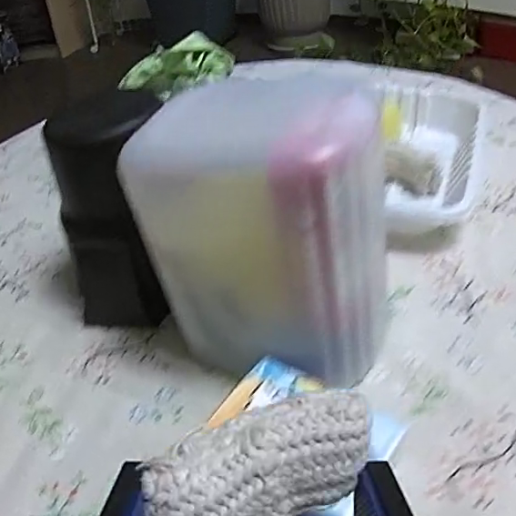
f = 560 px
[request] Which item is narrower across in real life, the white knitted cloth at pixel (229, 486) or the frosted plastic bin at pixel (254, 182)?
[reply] The white knitted cloth.
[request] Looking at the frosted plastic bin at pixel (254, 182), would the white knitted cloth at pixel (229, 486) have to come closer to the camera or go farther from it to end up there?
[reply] Farther.
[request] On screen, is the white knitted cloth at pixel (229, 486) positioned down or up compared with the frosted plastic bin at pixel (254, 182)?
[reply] Down.
